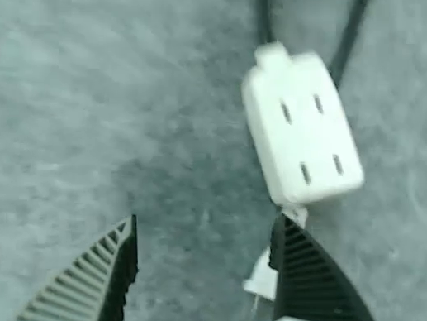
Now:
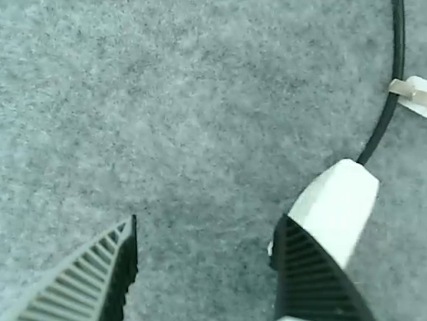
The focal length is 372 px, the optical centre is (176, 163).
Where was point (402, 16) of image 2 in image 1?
out of view
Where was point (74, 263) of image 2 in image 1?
on the gripper
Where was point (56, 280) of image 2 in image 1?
on the gripper
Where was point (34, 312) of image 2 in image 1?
on the gripper
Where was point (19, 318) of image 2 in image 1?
on the gripper
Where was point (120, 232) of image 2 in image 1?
on the gripper
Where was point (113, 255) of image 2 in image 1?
on the gripper
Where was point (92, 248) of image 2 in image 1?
on the gripper
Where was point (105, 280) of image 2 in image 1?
on the gripper
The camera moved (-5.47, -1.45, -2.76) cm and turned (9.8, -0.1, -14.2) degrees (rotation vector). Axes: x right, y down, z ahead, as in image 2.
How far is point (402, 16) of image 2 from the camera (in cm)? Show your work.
Same point in image 1: out of view, so can't triangulate
Depth ≈ 20.0 cm
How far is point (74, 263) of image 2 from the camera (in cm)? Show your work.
Same point in image 1: it moves with the camera, so can't triangulate
Depth ≈ 10.1 cm
